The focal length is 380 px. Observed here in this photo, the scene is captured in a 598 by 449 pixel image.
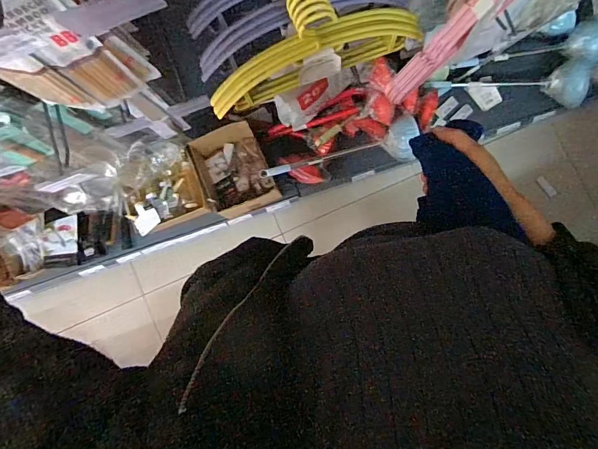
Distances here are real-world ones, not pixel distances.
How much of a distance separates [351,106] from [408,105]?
0.619 ft

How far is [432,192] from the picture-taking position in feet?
1.424

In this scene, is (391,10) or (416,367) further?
(391,10)

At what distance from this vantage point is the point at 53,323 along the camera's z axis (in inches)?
57.14

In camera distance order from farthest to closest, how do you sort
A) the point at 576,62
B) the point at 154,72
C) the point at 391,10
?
the point at 576,62
the point at 154,72
the point at 391,10

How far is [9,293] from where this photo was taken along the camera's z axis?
1.303 metres

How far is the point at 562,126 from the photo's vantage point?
4.358ft

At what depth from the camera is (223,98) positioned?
0.684m

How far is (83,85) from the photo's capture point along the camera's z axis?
0.668 m

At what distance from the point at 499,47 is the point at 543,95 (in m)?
0.333

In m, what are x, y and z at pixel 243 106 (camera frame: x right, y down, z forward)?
(-0.099, -0.216, 0.698)

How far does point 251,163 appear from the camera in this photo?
1.332 metres

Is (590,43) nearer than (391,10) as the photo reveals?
No

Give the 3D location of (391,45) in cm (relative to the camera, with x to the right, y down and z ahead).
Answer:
(17.0, -32.4, 66.8)

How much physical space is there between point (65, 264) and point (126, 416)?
1.215 meters

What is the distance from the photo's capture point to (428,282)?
1.438ft

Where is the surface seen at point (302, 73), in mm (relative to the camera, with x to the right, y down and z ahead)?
(8, -262, 656)

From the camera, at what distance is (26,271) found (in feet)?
4.390

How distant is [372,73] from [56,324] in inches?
55.37

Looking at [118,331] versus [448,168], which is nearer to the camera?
[448,168]

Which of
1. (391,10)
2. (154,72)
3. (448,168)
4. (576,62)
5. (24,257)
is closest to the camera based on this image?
(448,168)

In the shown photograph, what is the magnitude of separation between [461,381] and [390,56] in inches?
38.43

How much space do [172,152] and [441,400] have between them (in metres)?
1.100
